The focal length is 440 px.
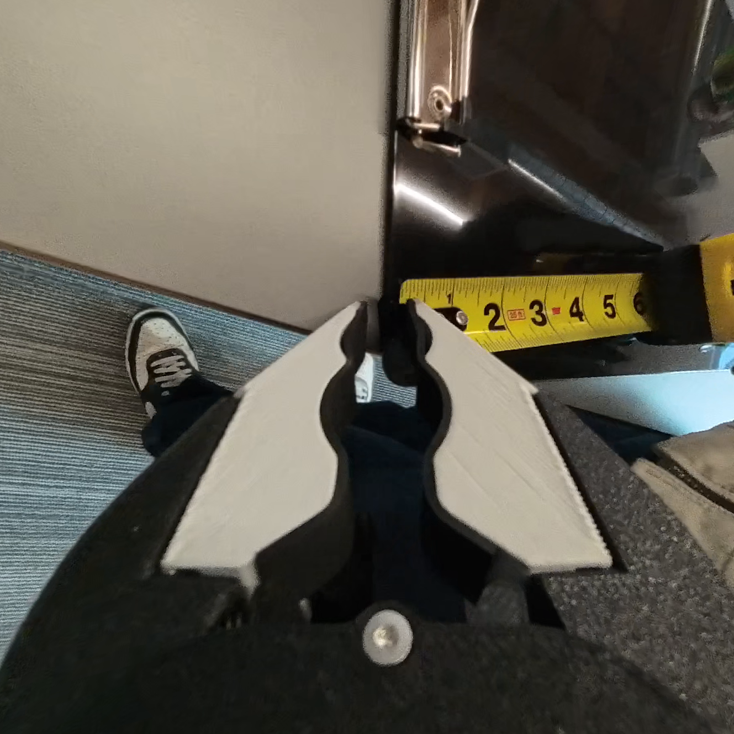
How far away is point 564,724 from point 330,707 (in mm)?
24

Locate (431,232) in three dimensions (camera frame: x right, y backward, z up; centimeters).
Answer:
(2.6, -16.5, 5.1)

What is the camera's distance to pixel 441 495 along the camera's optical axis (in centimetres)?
7.3

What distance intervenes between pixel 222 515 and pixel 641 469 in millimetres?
236

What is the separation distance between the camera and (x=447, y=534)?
0.07 m

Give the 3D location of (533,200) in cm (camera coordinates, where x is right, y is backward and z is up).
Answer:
(7.4, -18.6, 7.3)

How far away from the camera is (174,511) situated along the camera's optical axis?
73 mm

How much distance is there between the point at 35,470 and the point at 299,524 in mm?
915

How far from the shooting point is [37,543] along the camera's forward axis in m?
0.81

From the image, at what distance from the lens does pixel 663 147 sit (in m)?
0.23

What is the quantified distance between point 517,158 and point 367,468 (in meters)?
0.18

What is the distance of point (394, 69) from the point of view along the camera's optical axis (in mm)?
151

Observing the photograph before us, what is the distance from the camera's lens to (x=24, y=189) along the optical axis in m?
0.11

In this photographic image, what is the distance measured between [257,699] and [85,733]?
1.7cm

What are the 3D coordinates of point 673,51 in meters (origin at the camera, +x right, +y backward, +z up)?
(0.166, -0.222, 0.170)

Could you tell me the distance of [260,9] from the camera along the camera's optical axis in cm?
12.9

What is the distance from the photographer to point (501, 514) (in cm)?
7.0
